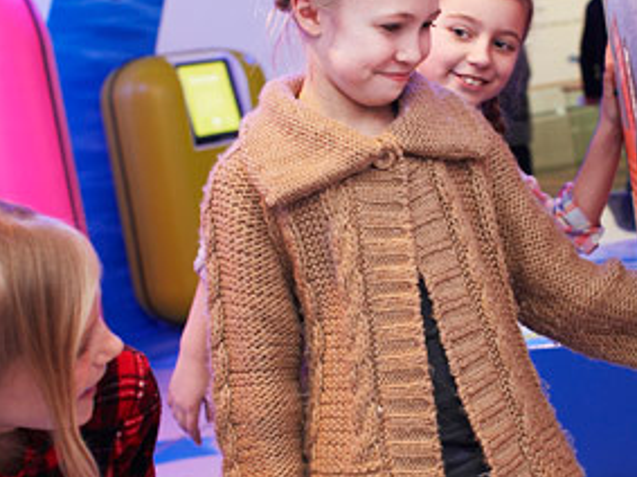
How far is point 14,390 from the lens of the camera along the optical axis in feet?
4.10

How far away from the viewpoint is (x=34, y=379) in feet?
4.06

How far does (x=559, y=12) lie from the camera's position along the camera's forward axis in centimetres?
868

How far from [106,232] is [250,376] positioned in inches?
171

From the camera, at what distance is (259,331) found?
1268mm

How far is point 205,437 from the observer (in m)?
4.11

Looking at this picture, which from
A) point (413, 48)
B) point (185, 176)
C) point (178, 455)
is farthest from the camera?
point (185, 176)

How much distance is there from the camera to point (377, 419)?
1.22m

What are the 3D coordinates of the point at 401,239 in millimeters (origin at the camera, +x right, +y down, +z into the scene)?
(88, 1, 1236)

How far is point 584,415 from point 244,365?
1495 mm

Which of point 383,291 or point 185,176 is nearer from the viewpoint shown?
point 383,291

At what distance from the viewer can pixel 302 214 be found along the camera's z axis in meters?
1.25

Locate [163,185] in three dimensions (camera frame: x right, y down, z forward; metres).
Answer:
(-0.68, -0.23, 5.23)

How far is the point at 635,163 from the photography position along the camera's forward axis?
54.4 inches

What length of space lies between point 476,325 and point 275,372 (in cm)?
22

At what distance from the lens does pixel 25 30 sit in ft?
10.1

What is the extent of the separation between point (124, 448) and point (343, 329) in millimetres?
321

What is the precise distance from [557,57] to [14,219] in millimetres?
7850

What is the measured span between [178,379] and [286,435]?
0.73 feet

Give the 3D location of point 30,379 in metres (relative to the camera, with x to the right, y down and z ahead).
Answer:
(-0.30, 0.15, 1.24)

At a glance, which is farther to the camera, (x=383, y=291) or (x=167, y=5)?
(x=167, y=5)

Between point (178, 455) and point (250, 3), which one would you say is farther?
point (250, 3)

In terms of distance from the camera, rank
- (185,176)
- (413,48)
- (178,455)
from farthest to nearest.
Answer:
(185,176)
(178,455)
(413,48)
